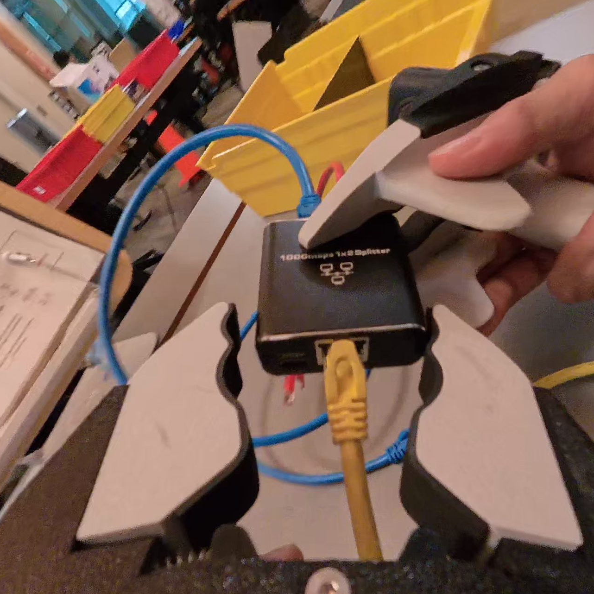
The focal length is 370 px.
**Question:** Camera-to-spot at x=428, y=534 range in centimetres? A rough figure will do. Digits only.
**Answer:** 5

**Question:** In this picture, how far from the camera is the spot at x=105, y=275 in centimetres? A rough figure will do. Digits only.
**Answer:** 23

**Question:** Compared to the spot at x=356, y=527, how much farther from the lens is the spot at x=304, y=122 in centimetres? A rough figure will do. Digits only.
**Answer:** 27

**Question:** For the log: distance between the spot at x=385, y=257 and the spot at x=105, y=275 in centimetres? A rough figure will do. Digits only.
**Answer:** 17

**Question:** In the actual world, the spot at x=428, y=534 is how far from the spot at x=304, y=122 in centimetres? A rough figure will do. Digits only.
**Answer:** 36

**Question:** distance from camera to the spot at x=385, y=257 in centimetres? A rough figure will do. Digits only.
**Answer:** 13

**Question:** Distance of the spot at x=162, y=401 from the lens in centimetres? A rough figure will do. Digits only.
**Answer:** 8

